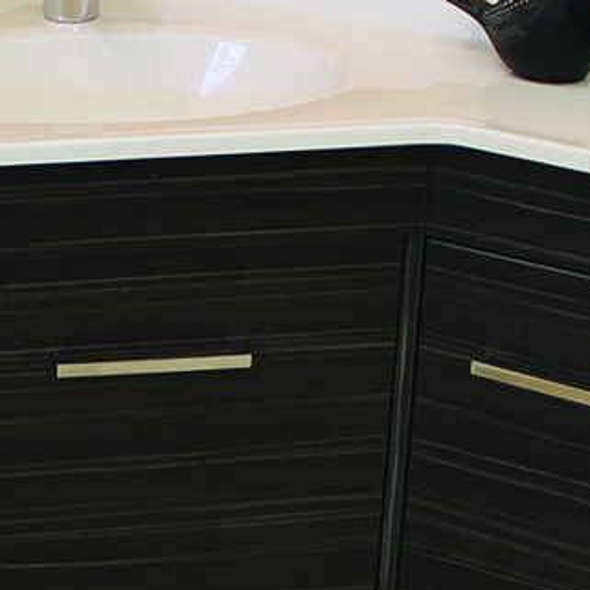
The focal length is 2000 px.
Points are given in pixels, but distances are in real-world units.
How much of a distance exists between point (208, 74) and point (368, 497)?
47 cm

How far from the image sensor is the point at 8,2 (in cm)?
215

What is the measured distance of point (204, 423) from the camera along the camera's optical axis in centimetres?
183

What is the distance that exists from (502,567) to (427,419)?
0.16 meters

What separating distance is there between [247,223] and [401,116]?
17 cm

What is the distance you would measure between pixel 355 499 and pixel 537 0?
1.62 ft

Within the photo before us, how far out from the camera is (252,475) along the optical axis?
187 cm

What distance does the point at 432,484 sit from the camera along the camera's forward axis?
1.90 metres

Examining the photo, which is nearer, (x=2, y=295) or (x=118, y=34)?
(x=2, y=295)

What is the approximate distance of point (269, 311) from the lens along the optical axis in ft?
5.95

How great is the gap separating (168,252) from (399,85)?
0.99ft

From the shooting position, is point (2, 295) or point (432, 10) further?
point (432, 10)

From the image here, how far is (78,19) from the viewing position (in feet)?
6.84

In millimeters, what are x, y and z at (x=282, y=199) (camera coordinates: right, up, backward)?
(-11, 84, -1770)

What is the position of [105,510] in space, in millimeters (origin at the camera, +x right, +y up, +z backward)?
(-174, -198, -1837)

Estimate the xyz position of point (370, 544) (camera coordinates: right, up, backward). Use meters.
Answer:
(0.07, -0.24, -1.93)

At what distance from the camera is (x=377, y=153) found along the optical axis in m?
1.79

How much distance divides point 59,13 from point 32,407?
1.61 ft

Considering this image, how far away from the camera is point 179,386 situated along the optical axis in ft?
5.94

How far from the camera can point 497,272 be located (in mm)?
1799
